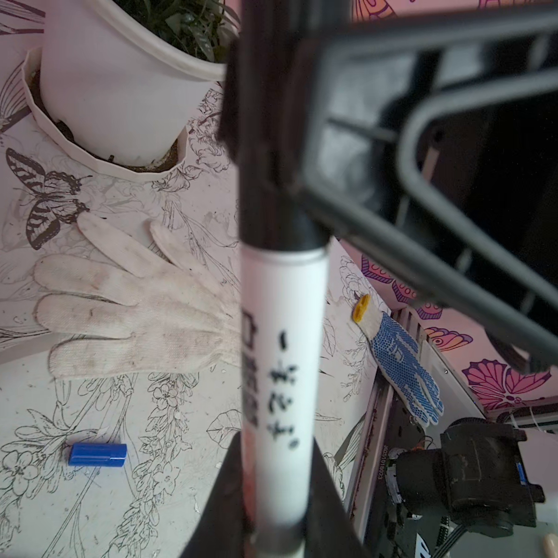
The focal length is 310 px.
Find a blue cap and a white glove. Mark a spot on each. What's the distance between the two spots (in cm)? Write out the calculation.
Blue cap: at (89, 454), depth ≈ 20.9 cm
White glove: at (167, 324), depth ≈ 28.8 cm
Gap across the image ≈ 7.4 cm
Depth gap = 28.8 - 20.9 = 7.9 cm
Straight-line distance = √(gap across the image² + depth gap²) = √(7.4² + 7.9²) = 10.8 cm
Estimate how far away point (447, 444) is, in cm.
32.7
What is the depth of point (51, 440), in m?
0.208
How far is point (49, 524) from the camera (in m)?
0.191
